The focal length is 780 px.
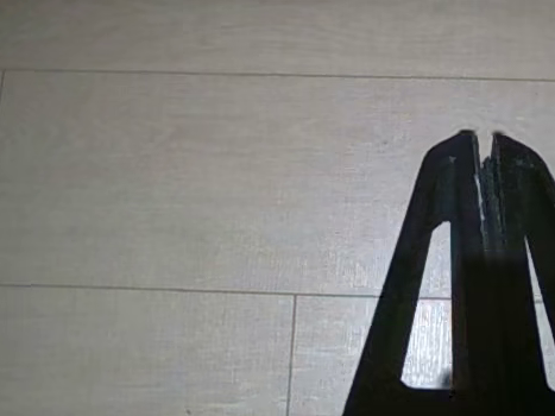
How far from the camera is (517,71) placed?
66.5 cm

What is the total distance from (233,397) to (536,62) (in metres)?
0.390

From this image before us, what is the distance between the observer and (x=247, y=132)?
702 millimetres

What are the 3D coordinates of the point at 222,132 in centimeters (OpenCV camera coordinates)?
(-4.6, -6.8, 70.6)

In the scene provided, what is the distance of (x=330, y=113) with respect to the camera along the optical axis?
690 millimetres

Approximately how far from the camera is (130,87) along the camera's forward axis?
28.86 inches

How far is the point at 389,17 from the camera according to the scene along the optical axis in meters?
0.700

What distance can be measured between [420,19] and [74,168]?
1.108ft

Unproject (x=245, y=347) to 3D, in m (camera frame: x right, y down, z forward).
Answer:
(-0.024, 0.116, 0.658)

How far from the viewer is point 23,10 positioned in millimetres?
771

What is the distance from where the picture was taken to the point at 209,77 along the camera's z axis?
0.721m

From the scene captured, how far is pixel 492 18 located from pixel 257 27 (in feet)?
0.710

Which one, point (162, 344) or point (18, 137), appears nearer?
point (162, 344)

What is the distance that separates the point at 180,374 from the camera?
66.4 cm

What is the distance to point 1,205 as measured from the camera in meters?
0.732

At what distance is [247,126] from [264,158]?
0.034 meters

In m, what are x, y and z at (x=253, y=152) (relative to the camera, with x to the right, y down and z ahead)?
(-0.018, -0.049, 0.696)

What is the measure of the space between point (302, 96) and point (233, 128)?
0.222ft

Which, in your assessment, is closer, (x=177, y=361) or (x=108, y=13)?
(x=177, y=361)

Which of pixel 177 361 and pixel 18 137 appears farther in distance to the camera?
pixel 18 137

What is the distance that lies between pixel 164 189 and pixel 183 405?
186 millimetres
